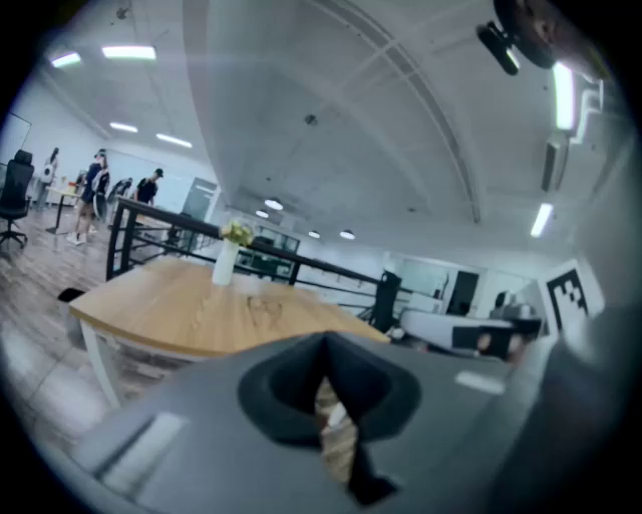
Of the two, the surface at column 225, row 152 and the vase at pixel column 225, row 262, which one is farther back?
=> surface at column 225, row 152
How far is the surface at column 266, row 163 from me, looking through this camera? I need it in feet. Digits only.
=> 13
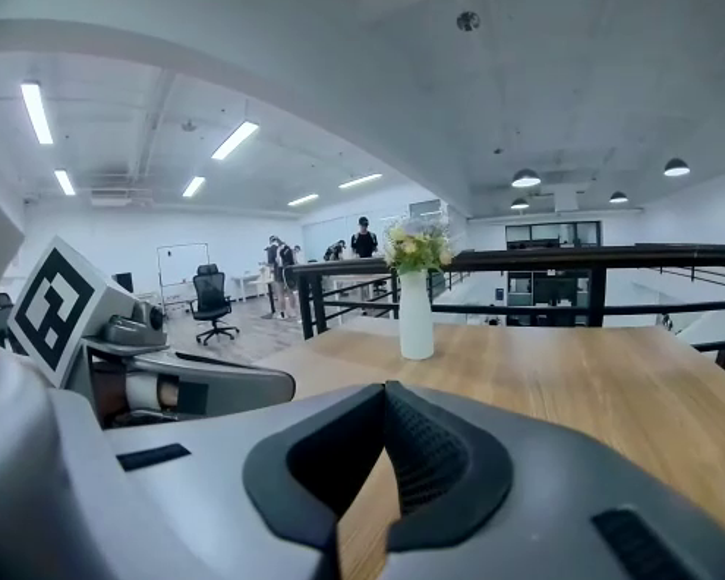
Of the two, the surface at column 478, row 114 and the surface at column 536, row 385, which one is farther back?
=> surface at column 478, row 114
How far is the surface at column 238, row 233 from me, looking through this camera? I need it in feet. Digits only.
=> 18
